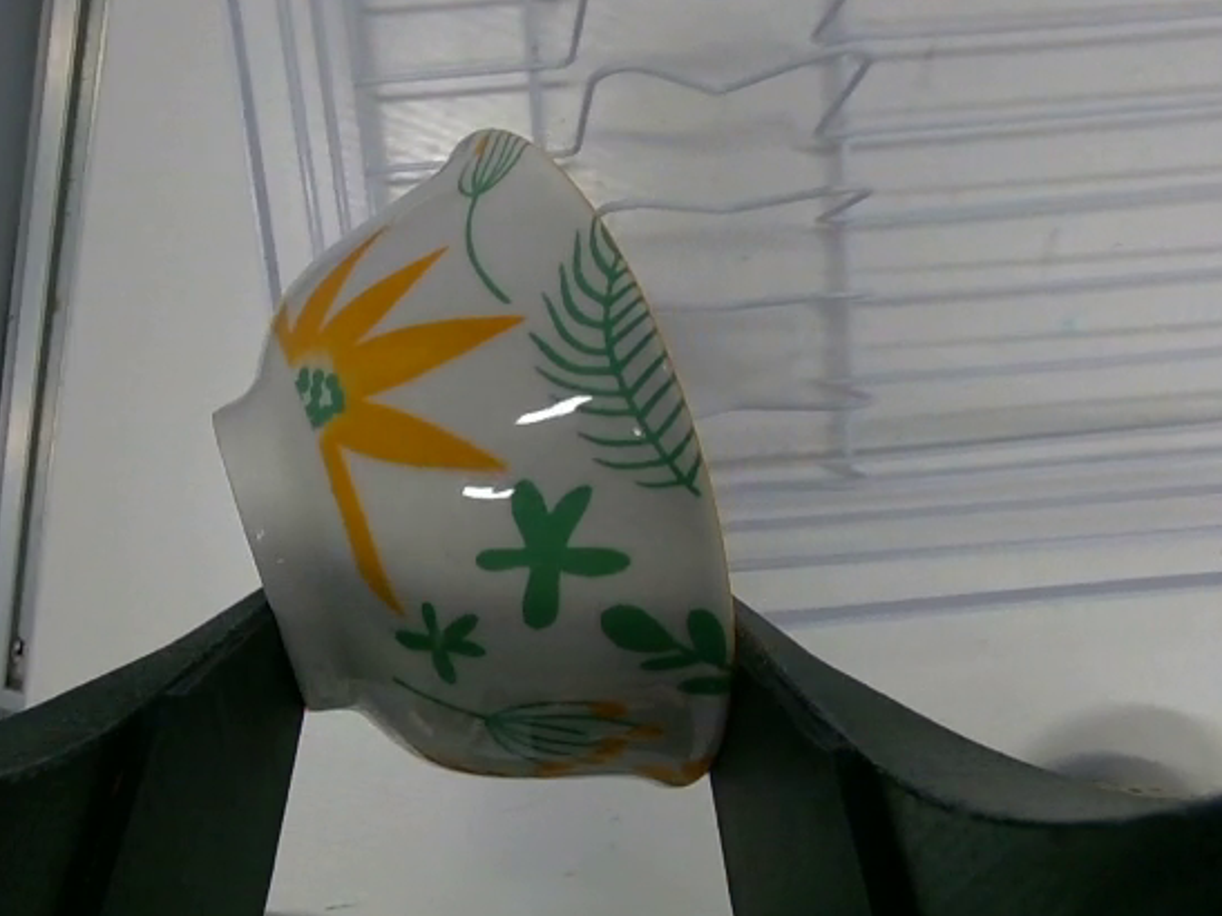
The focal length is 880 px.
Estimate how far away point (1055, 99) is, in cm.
33.0
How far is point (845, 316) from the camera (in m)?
0.35
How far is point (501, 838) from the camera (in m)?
0.41
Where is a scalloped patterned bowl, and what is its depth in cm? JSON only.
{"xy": [461, 447], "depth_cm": 10.7}
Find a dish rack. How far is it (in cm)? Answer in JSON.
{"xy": [932, 204], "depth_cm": 33.9}
